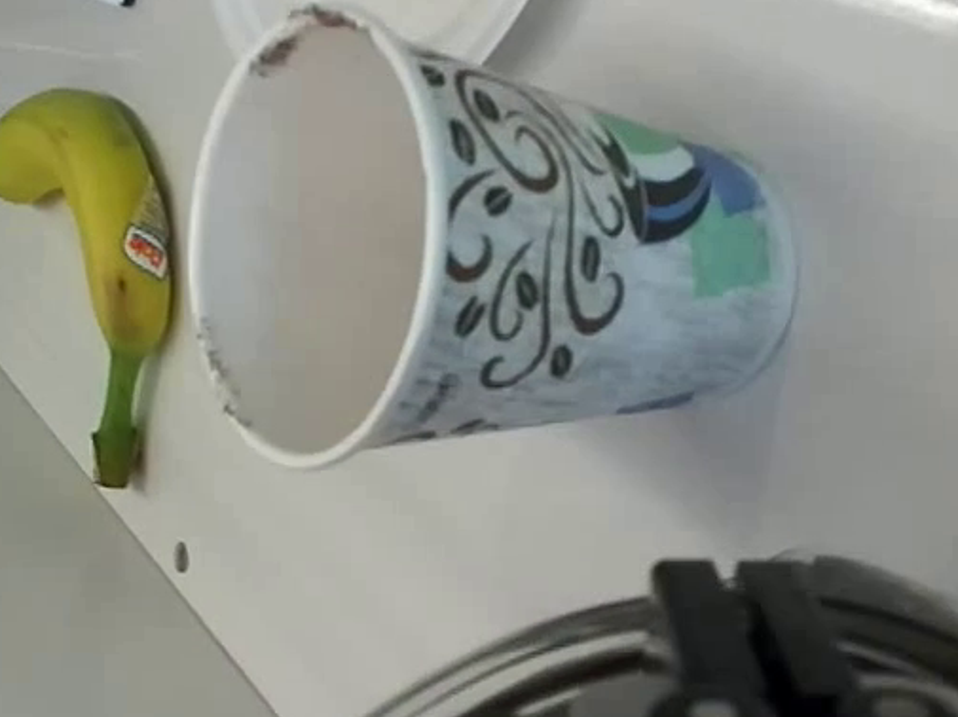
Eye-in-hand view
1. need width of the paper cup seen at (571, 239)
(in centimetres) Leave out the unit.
7.1
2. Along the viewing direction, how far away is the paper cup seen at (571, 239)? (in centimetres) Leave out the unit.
25.3
